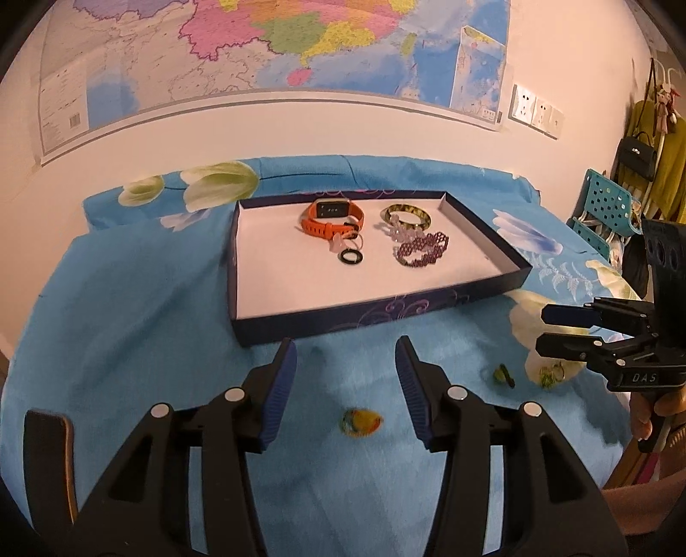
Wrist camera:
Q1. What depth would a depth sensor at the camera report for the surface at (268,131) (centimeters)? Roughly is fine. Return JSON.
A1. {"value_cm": 34}

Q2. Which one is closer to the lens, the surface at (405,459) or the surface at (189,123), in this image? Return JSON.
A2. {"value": "surface at (405,459)"}

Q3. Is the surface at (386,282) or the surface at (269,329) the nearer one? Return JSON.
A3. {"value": "surface at (269,329)"}

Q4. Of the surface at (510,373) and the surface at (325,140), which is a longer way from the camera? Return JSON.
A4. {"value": "surface at (325,140)"}

